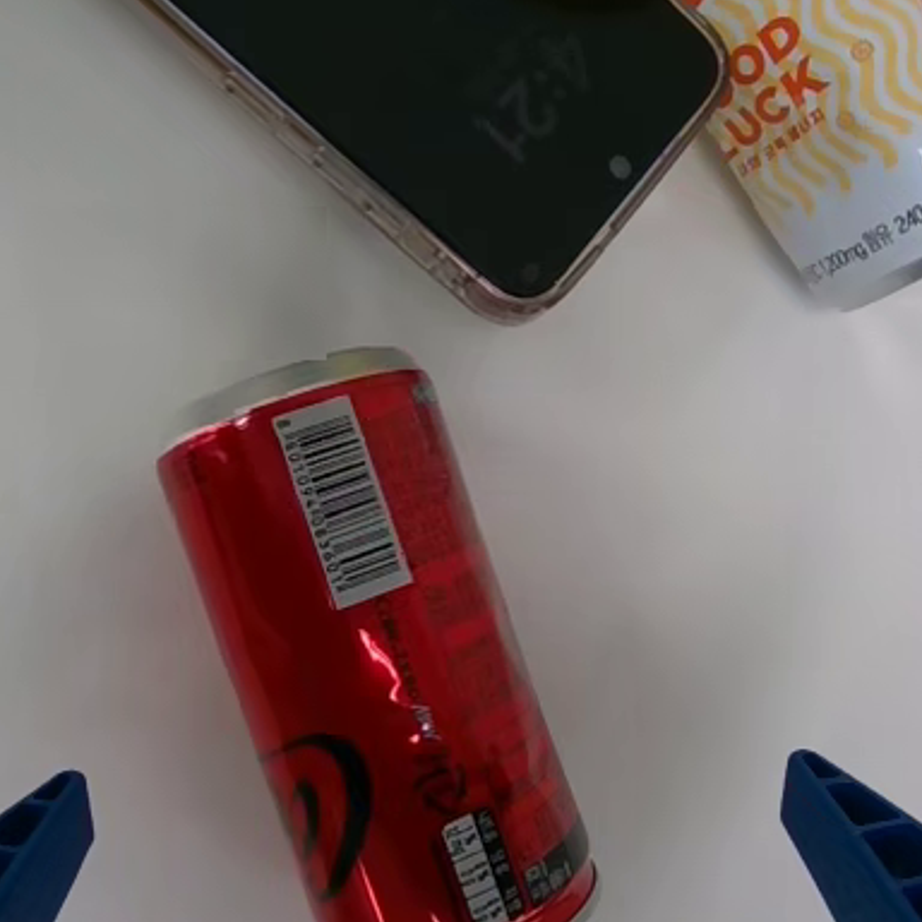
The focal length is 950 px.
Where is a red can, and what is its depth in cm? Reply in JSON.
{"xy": [375, 671], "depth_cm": 15.0}
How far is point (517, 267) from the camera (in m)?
0.17
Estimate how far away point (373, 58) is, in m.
0.17
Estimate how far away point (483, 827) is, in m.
0.15
